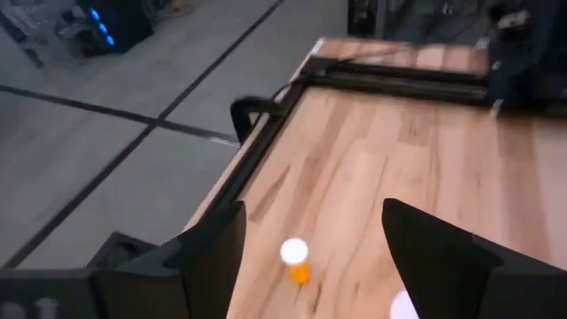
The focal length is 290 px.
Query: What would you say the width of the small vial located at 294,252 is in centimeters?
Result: About 2.0 centimetres.
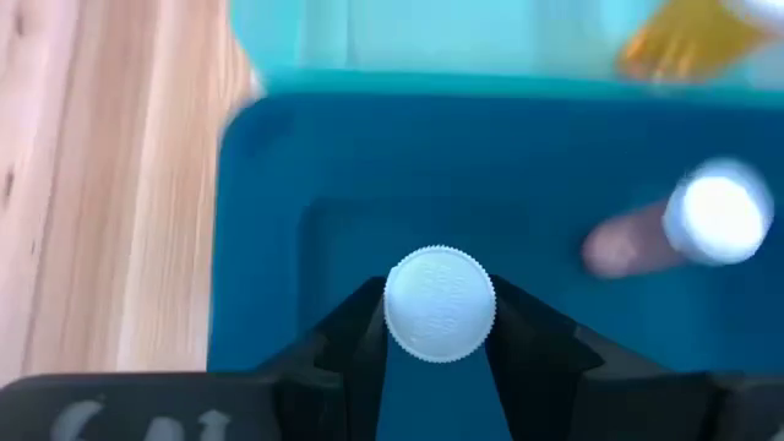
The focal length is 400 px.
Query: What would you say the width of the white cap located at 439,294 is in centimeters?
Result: About 2.4 centimetres.
